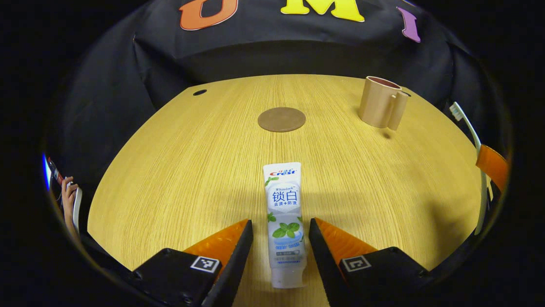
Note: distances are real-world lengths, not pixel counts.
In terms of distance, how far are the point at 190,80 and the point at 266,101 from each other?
45.8cm

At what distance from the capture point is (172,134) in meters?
0.298

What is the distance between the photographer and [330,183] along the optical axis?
17.8 centimetres

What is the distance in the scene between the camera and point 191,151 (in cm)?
24.7

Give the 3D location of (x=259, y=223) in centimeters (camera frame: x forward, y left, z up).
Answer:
(15.0, 1.5, -8.3)

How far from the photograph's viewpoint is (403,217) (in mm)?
124

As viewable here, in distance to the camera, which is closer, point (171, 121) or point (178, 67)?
point (171, 121)

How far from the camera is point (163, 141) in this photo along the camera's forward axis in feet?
0.923

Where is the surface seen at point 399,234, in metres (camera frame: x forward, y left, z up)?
(0.110, -0.144, -0.105)

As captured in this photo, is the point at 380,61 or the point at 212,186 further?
the point at 380,61

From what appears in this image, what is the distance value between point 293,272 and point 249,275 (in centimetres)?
4.5

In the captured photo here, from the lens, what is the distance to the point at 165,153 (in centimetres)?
25.0

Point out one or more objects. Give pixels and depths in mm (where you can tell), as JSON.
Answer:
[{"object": "toothpaste", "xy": [283, 214]}, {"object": "coaster", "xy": [282, 119], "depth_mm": 294}]

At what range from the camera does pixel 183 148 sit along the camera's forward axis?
25.4 cm

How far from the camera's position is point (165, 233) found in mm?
137

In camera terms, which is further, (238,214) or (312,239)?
(238,214)

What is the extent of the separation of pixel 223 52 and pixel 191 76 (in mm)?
188

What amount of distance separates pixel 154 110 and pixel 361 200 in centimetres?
85.2
